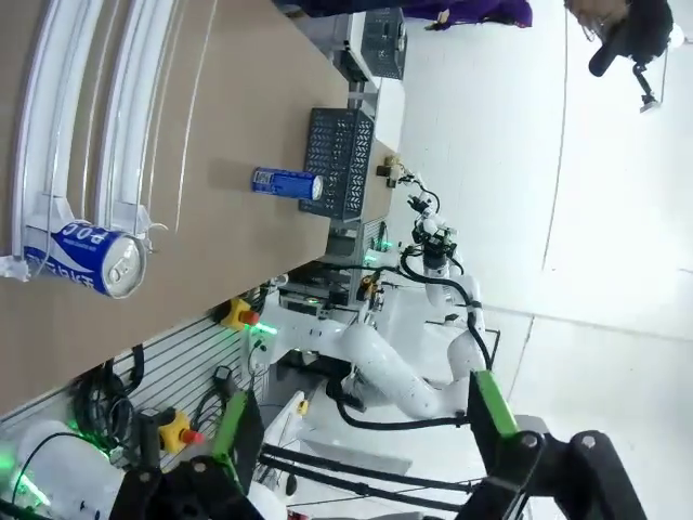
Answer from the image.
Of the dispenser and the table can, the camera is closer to the dispenser.
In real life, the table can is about 143 millimeters long.
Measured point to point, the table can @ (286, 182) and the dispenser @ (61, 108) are 479 millimeters apart.
